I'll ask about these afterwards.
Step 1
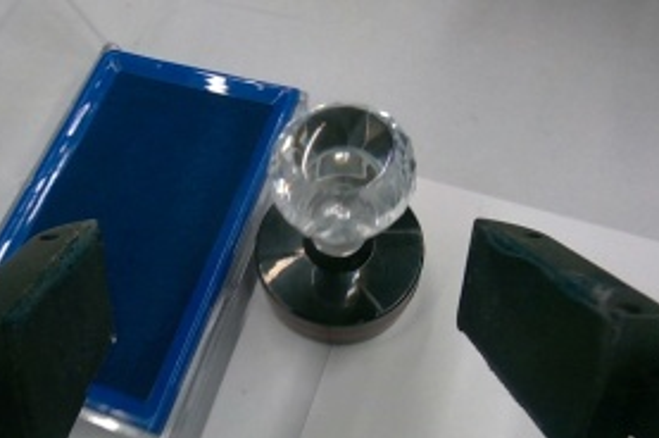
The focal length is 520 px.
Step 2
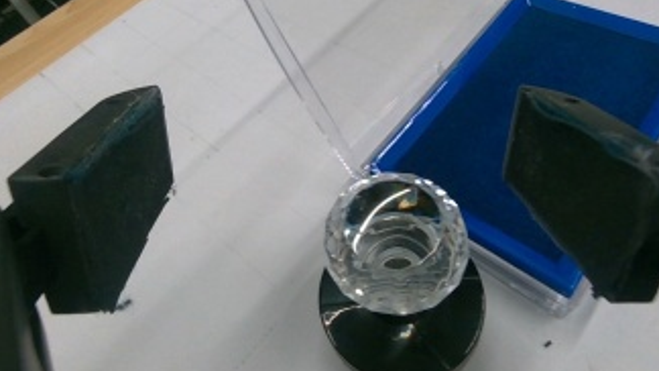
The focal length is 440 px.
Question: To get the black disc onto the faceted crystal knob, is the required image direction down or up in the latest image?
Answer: Up.

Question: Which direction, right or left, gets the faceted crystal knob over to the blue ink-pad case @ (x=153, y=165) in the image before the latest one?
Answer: Left.

